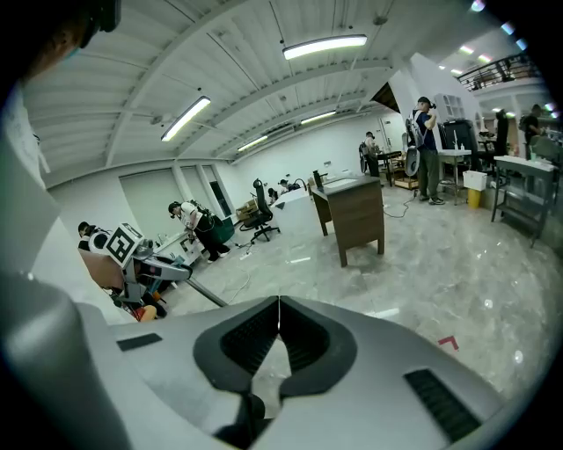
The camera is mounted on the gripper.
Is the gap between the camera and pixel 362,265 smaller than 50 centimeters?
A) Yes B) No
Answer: B
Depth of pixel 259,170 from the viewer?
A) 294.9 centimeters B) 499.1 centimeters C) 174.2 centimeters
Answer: B
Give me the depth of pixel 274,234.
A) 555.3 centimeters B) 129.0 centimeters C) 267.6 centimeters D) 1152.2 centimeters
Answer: C
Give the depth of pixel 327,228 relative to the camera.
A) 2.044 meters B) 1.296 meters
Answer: A
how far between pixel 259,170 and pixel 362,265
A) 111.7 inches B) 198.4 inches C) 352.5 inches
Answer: B
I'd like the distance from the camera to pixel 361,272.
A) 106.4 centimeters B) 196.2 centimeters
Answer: A
